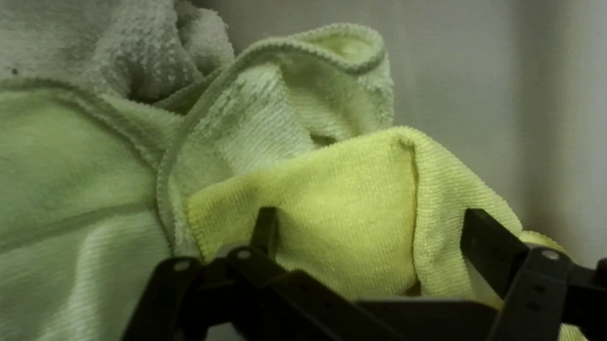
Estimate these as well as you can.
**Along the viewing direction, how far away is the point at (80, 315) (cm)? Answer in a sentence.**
The depth of the point at (80, 315) is 13.4 cm.

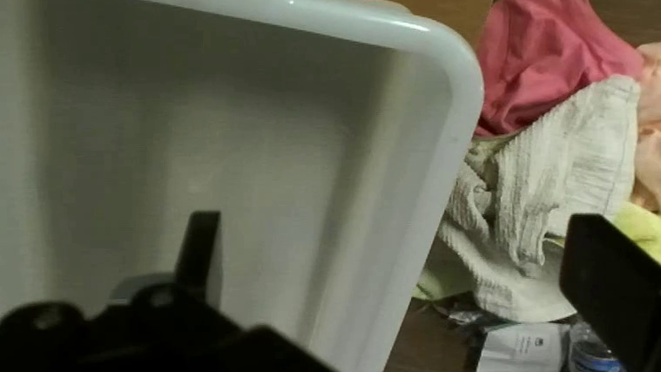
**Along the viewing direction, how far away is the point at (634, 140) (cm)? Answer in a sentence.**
The depth of the point at (634, 140) is 61.7 cm.

